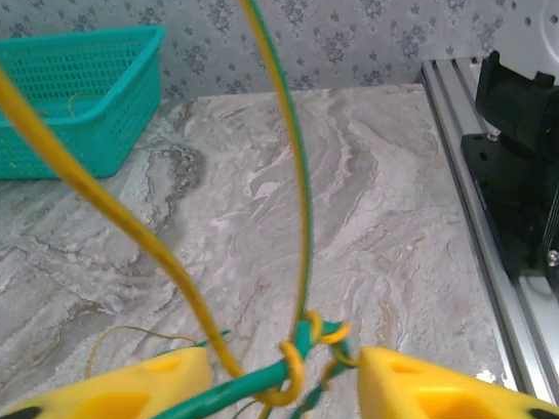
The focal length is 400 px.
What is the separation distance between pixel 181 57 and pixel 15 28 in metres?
0.278

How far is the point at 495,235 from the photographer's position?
1.205 ft

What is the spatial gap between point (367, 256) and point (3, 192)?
0.473m

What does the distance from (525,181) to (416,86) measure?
10.63 inches

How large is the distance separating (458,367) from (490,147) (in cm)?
27.2

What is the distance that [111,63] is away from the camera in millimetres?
627

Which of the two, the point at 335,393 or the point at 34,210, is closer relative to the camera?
the point at 335,393

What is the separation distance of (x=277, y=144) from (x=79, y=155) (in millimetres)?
239

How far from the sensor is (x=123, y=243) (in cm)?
42.5

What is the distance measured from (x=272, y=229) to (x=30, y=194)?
12.97 inches

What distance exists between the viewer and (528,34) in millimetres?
282

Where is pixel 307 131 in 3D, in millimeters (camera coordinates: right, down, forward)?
(36, -103, 535)

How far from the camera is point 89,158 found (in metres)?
0.478

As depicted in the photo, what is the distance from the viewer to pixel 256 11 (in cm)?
60.3

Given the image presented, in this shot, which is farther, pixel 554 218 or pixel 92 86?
pixel 92 86

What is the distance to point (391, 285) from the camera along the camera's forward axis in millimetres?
348

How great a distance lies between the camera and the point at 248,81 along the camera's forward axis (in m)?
0.693

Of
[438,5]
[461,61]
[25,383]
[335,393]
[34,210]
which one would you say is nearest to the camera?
[335,393]

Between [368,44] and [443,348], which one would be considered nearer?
[443,348]

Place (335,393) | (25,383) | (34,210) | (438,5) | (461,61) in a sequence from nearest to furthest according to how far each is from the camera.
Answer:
(335,393), (25,383), (34,210), (438,5), (461,61)

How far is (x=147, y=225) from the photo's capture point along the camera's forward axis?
0.441 metres

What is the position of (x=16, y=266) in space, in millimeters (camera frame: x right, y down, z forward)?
(-279, 61, 420)

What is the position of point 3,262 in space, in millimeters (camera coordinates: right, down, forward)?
(-298, 58, 427)
